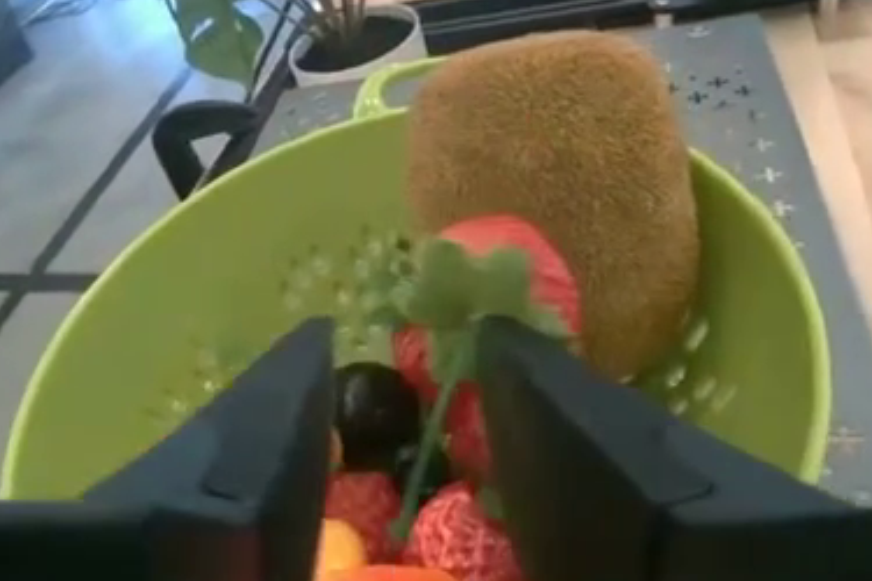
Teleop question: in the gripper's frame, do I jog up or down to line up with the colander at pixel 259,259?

Down

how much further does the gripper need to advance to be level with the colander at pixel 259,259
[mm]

Approximately 102 millimetres

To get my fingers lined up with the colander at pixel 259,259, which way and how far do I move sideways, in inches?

Left 1.4 inches

